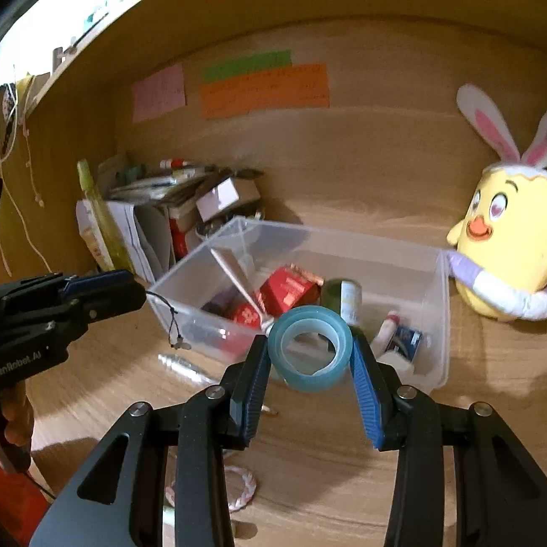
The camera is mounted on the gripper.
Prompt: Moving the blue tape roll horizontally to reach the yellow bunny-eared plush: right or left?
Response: right

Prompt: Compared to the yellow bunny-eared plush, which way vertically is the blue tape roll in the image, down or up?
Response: down

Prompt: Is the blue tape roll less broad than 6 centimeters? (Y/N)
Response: Y

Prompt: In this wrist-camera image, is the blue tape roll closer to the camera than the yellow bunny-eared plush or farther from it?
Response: closer

